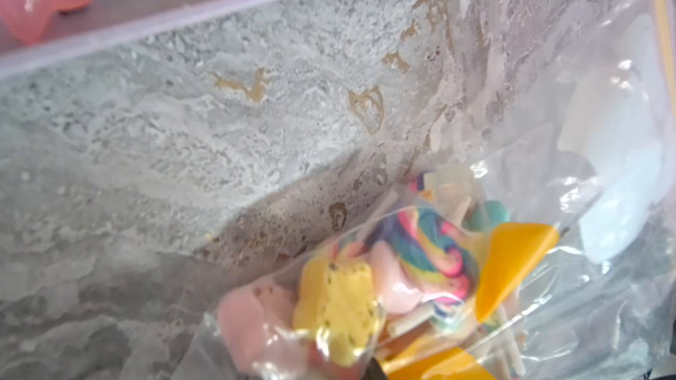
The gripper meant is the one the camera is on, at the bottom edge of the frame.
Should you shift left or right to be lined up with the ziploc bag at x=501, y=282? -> Right for the ziploc bag at x=501, y=282.
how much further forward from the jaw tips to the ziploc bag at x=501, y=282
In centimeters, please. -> 0.9 cm forward.
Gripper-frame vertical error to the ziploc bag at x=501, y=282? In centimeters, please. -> Go 2.2 cm up.
